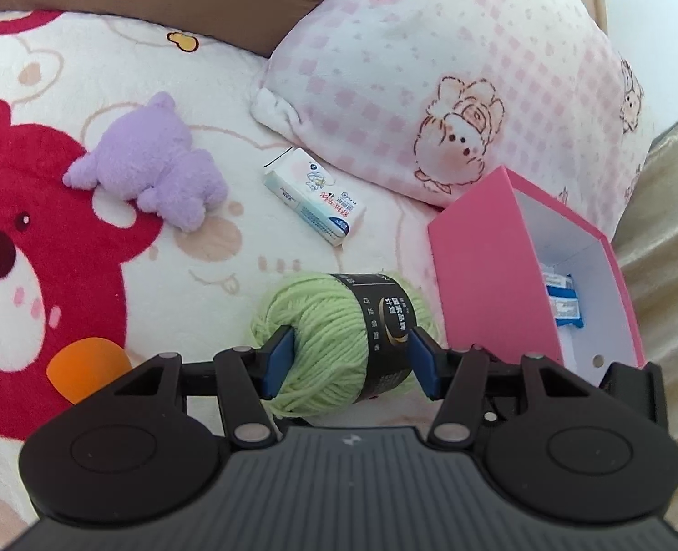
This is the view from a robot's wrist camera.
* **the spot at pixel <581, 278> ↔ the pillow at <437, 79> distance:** 36.2 cm
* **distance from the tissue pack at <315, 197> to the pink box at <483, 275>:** 15.3 cm
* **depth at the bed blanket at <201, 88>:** 26.3 cm
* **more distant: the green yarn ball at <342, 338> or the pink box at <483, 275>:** the pink box
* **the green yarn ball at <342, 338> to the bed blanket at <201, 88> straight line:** 26.7 cm
